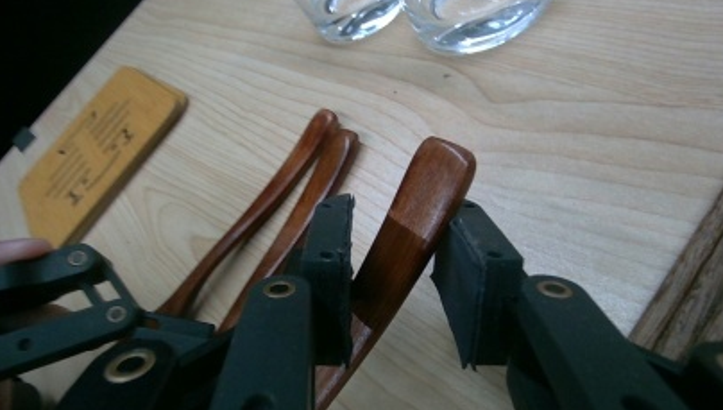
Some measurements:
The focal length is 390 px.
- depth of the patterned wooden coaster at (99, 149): 11.3 in
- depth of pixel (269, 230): 6.9 in
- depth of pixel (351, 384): 5.1 in
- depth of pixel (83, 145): 12.0 in
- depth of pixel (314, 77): 8.5 in
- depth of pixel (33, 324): 4.4 in
